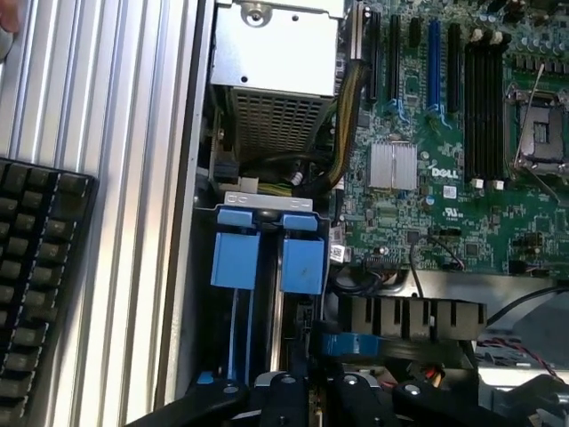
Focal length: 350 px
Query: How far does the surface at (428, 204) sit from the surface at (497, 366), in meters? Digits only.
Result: 0.140
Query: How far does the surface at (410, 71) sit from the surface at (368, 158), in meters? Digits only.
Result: 0.101
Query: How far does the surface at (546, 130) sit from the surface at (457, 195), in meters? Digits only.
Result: 0.118
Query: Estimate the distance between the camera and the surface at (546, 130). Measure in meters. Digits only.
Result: 0.343
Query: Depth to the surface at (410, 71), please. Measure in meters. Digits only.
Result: 0.337
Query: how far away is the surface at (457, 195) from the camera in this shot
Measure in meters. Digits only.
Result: 0.328
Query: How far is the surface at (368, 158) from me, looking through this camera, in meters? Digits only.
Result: 0.319
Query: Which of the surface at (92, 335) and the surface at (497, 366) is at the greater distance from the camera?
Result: surface at (92, 335)
